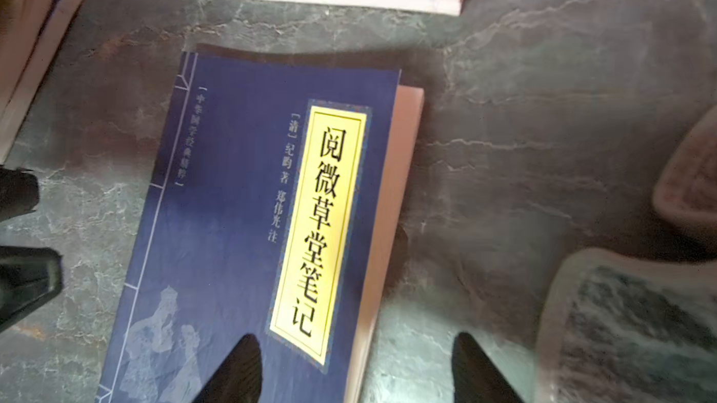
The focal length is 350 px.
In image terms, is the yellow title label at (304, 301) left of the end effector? Yes
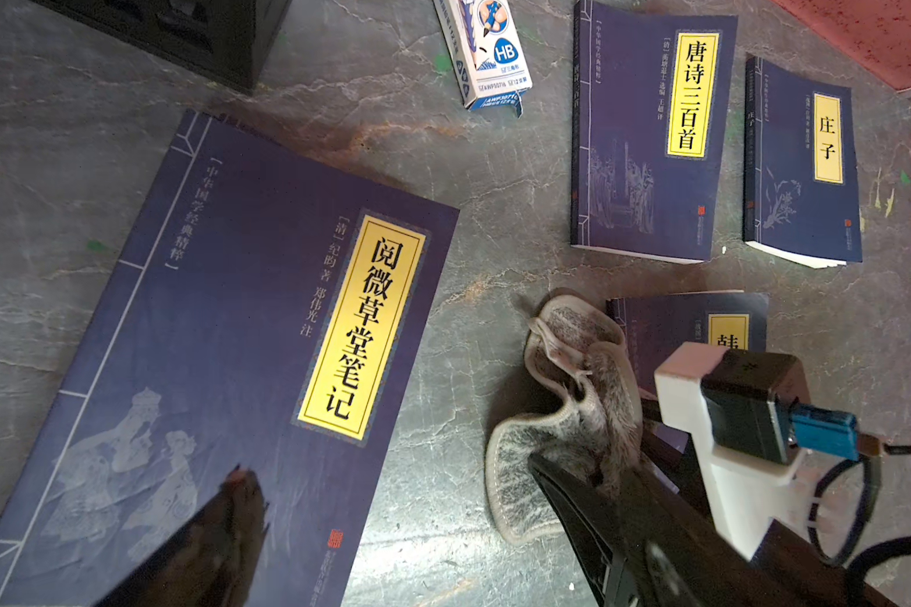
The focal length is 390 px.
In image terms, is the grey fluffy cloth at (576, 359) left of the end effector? No
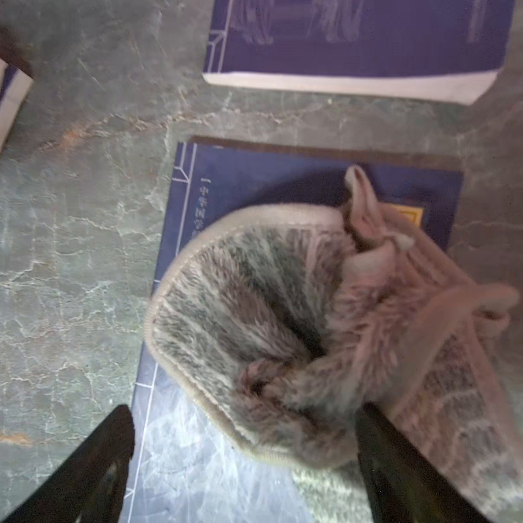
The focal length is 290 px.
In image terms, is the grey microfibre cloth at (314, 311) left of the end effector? No
